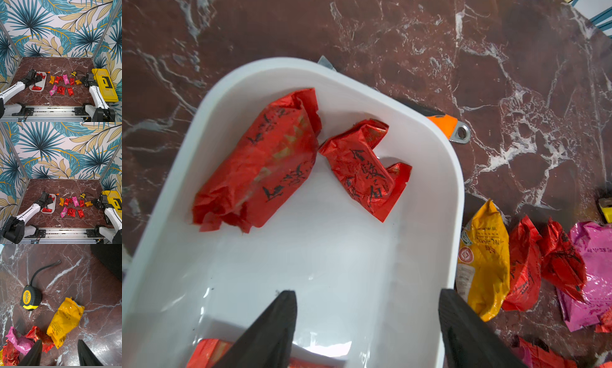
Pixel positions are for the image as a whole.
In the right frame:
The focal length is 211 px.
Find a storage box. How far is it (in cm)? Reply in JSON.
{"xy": [454, 187], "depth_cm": 15.2}
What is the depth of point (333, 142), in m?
0.15
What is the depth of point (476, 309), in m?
0.17
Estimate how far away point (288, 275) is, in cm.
16.2
